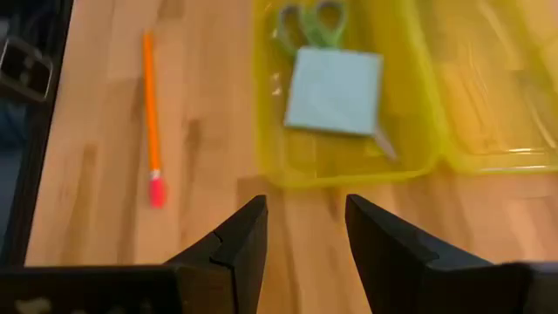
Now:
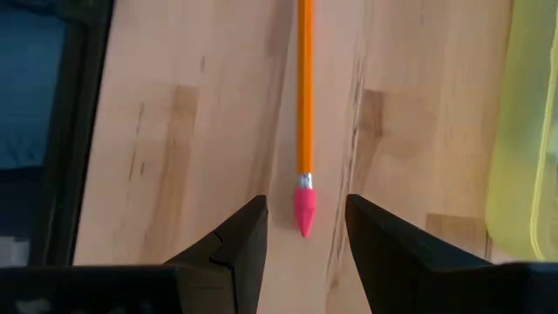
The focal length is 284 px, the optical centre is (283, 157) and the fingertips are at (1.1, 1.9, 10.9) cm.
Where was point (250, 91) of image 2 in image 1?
[124, 136]
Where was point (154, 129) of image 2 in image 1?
[73, 170]
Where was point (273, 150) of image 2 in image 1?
[137, 164]
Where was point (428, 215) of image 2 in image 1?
[235, 179]
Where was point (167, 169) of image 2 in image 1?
[80, 191]
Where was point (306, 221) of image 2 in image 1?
[158, 198]
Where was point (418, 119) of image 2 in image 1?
[221, 128]
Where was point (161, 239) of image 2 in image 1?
[76, 235]
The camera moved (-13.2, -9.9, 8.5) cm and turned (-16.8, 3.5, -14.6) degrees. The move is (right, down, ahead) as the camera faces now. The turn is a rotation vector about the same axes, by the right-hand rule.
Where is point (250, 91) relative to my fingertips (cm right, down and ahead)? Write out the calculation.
Same point in image 1: (124, 136)
Lens distortion: small
Without the rotation = (124, 136) rotated by (16.8, -3.5, 14.6) degrees = (108, -3)
Parallax in x = 108 - 250 = -142 px
Pixels from centre = 108 - 283 = -175 px
Depth = (focal length * move right - pixels from centre * move ahead) / parallax = (284 * (-13.2) - (-175) * 8.5) / (-142) = (-3748.8 - (-1487.5)) / (-142) = -2261.3 / (-142) = 15.9 cm
Right of the camera = (x - centre x) * depth / focal length = (250 - 283) * 15.9 / 284 = -1.8 cm
Down from the camera = (y - centre y) * depth / focal length = (91 - 157) * 15.9 / 284 = -3.7 cm
From the fingertips = (right, down, depth) - fingertips = (-1.8, -3.7, 15.9) - (1.1, 1.9, 10.9) = (-2.9, -5.6, 5.0) cm
Is that point where the fingertips would close? no
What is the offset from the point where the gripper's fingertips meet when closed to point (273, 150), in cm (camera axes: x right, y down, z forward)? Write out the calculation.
Same point in image 1: (137, 164)
Lens distortion: small
Without the rotation = (137, 164) rotated by (16.8, -3.5, 14.6) degrees = (119, 35)
Parallax in x = 119 - 273 = -154 px
Pixels from centre = 119 - 283 = -164 px
Depth = (focal length * move right - pixels from centre * move ahead) / parallax = (284 * (-13.2) - (-164) * 8.5) / (-154) = (-3748.8 - (-1394)) / (-154) = -2354.8 / (-154) = 15.3 cm
Right of the camera = (x - centre x) * depth / focal length = (273 - 283) * 15.3 / 284 = -0.5 cm
Down from the camera = (y - centre y) * depth / focal length = (150 - 157) * 15.3 / 284 = -0.4 cm
From the fingertips = (right, down, depth) - fingertips = (-0.5, -0.4, 15.3) - (1.1, 1.9, 10.9) = (-1.6, -2.3, 4.4) cm
Is that point where the fingertips would close? no
